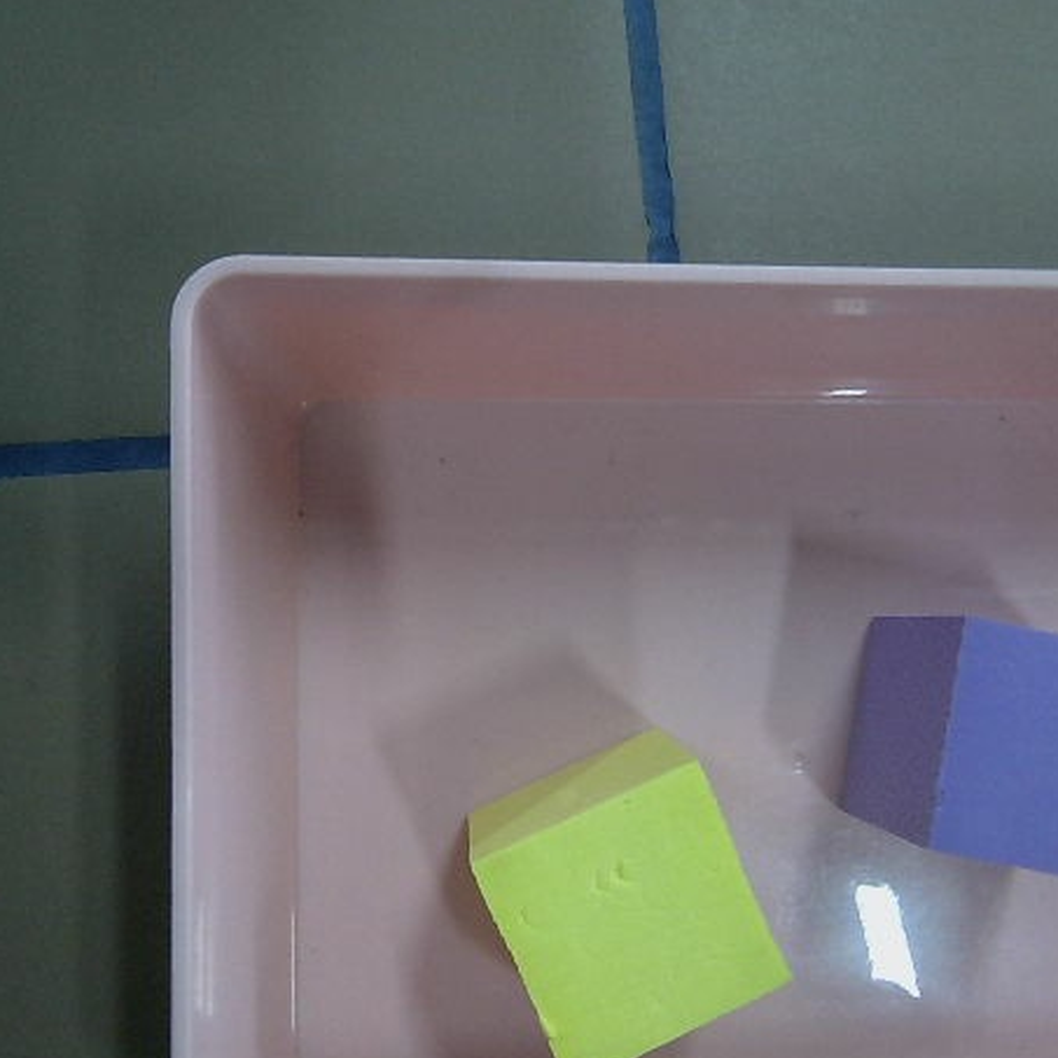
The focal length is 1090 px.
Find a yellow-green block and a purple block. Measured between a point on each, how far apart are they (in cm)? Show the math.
Yellow-green block: at (608, 872), depth ≈ 27.5 cm
Purple block: at (1007, 743), depth ≈ 28.4 cm
Gap in the image plane ≈ 10.9 cm
Depth gap = 28.4 - 27.5 = 0.9 cm
Distance = sqrt(gap in the image plane^2 + depth gap^2) = sqrt(10.9^2 + 0.9^2) = 10.9 cm
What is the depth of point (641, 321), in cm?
26.9
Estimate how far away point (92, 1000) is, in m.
0.319
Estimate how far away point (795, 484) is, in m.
0.343
